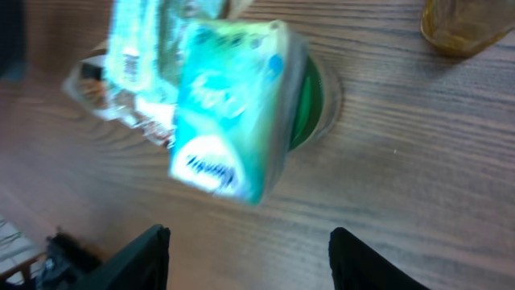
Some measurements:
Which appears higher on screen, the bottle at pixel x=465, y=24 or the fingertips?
the bottle at pixel x=465, y=24

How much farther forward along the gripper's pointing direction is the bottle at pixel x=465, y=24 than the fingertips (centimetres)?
6 centimetres

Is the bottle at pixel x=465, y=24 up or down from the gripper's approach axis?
up

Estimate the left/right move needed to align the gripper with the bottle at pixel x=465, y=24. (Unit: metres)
right 0.10 metres

